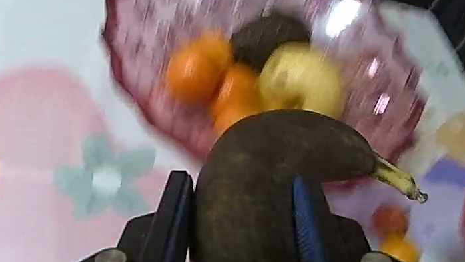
How wide is the small orange at (192, 76), for grasping purposes in centimetres? Number only.
4.1
What depth would a depth sensor at the camera report for the small orange at (192, 76) in centimetres? Number only.
29.6
